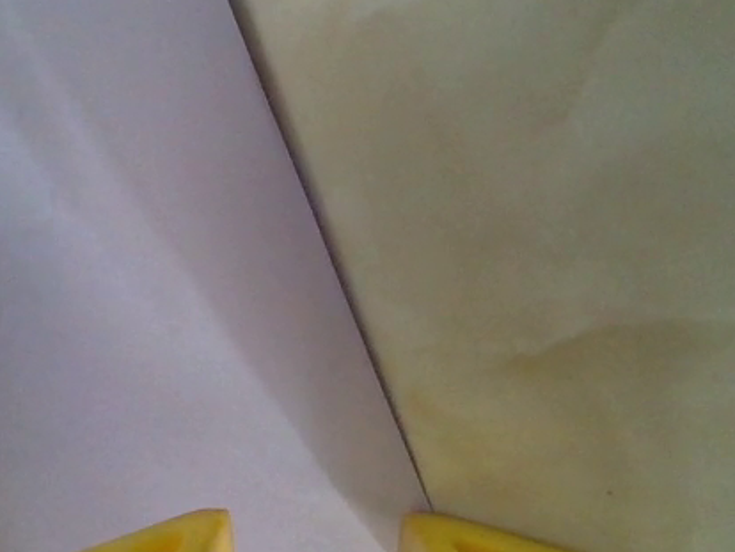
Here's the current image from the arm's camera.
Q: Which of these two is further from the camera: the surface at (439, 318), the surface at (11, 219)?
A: the surface at (11, 219)
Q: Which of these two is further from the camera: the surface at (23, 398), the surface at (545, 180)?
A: the surface at (23, 398)
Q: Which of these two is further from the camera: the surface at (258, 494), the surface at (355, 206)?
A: the surface at (258, 494)
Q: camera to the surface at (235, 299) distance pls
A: 10.0 cm
